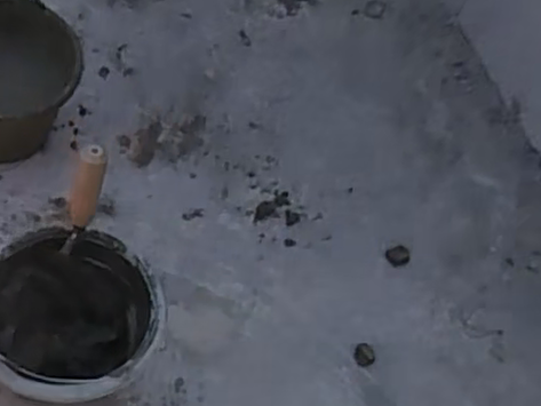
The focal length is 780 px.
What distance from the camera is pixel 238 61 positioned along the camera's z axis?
1.403 m

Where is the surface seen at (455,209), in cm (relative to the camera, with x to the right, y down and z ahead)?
(27.4, 1.8, 135.4)

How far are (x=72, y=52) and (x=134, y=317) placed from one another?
41.9 centimetres

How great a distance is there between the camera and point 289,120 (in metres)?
1.376

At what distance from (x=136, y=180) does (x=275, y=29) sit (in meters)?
0.385

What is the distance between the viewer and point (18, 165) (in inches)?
48.24

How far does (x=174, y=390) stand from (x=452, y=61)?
2.468 ft

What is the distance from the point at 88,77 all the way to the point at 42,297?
0.456 meters

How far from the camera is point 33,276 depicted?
1019 mm

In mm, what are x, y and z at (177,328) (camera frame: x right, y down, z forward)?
(-139, 186, 1152)

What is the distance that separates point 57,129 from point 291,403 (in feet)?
1.879

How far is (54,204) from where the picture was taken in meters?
1.202

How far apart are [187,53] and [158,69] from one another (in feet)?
0.187

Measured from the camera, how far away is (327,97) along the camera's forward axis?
1.419 meters

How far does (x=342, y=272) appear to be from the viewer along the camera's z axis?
1.246 m

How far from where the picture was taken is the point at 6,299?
100.5 cm

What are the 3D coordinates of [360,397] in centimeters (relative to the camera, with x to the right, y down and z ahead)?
(12.1, 27.9, 115.0)

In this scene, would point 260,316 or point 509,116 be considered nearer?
point 260,316

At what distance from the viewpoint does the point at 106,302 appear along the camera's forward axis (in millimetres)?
1079
